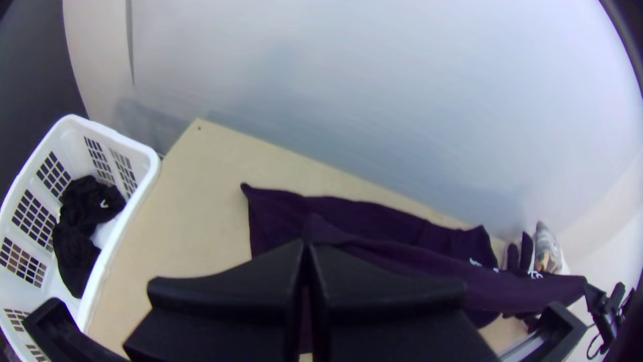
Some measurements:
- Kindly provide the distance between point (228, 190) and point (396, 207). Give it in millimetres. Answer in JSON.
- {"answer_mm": 339}
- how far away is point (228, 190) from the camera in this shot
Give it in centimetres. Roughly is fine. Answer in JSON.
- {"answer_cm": 38}
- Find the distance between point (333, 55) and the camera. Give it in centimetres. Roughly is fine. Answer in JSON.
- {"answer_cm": 41}
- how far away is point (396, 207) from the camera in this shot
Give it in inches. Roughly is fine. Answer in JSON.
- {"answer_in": 18}
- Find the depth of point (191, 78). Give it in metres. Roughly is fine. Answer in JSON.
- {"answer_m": 0.52}
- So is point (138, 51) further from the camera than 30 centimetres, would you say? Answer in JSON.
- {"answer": true}
